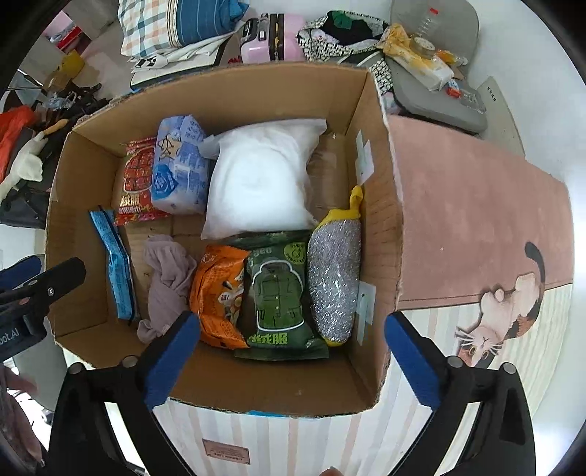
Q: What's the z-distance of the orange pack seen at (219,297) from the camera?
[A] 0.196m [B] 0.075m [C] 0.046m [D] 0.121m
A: A
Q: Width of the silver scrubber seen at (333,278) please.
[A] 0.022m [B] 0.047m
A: B
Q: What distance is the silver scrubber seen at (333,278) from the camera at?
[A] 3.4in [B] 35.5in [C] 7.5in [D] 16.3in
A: C
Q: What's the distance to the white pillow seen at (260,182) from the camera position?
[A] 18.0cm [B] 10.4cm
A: A
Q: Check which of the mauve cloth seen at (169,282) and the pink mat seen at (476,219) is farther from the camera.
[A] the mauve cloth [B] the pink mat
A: B
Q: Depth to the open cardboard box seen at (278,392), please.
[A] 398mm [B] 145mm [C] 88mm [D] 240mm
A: B
